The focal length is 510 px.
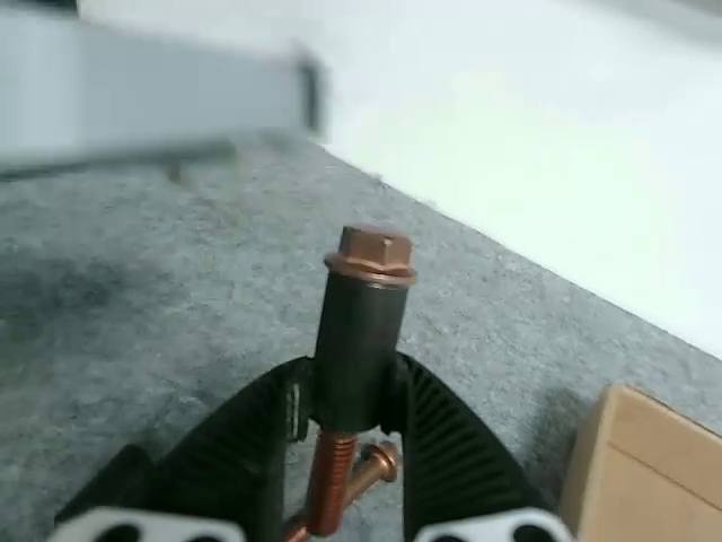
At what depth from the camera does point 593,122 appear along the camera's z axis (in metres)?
0.41

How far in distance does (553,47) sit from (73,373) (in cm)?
39.6

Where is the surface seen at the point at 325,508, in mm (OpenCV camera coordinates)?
(-12, 60, 130)

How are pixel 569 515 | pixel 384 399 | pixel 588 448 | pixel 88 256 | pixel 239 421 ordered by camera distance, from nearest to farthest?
1. pixel 239 421
2. pixel 384 399
3. pixel 569 515
4. pixel 588 448
5. pixel 88 256

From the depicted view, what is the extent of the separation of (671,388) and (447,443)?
35.1 cm

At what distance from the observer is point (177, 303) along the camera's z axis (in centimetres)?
30.0

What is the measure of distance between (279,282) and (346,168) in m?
0.21

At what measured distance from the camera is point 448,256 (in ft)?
1.43

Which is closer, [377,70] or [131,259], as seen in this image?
[131,259]

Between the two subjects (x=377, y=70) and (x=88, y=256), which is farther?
(x=377, y=70)

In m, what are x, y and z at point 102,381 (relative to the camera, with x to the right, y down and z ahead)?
(-0.130, 0.053, 0.245)

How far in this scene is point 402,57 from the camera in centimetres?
46.6

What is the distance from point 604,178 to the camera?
422 mm

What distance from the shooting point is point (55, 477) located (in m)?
0.20

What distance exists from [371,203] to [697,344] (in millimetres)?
308

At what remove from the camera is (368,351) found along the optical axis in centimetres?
11.9

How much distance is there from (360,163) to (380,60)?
102 mm

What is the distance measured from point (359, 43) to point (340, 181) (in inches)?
5.11

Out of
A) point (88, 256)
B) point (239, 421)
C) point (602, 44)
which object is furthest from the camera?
point (602, 44)

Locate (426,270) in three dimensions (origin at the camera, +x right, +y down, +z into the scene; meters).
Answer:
(0.043, -0.001, 0.408)

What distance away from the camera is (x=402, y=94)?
0.48 metres

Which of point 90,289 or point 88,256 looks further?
point 88,256

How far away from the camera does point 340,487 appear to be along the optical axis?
129mm
